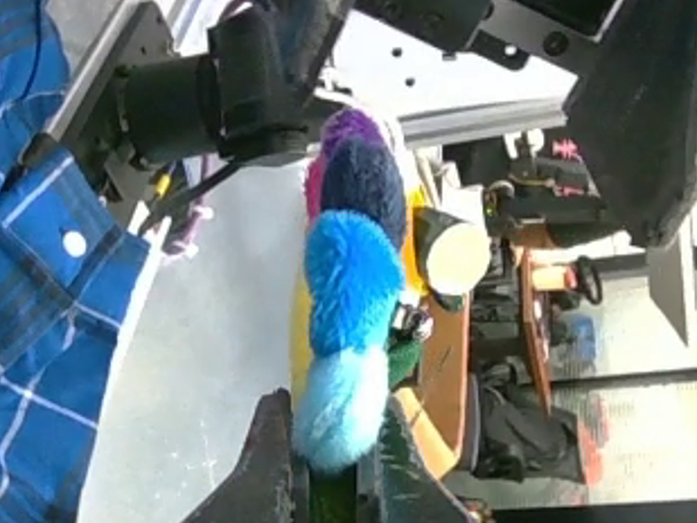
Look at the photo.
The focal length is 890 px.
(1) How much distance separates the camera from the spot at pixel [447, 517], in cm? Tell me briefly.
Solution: About 8.4 centimetres from the camera.
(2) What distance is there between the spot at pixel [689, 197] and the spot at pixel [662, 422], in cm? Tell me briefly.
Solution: 422.0 centimetres or so.
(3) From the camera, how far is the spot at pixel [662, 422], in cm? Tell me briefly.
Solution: Approximately 405.1 centimetres.
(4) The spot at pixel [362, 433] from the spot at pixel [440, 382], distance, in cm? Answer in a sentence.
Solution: The distance is about 110.0 centimetres.
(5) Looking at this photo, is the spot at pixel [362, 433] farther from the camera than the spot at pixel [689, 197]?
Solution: No
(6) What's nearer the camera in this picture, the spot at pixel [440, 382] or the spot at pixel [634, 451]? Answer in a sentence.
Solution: The spot at pixel [440, 382] is nearer the lens.
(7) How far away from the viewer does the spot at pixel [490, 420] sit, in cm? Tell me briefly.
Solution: Looks like 373.1 centimetres.
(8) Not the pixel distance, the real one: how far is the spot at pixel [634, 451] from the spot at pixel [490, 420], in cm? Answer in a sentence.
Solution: They're about 79.9 centimetres apart.
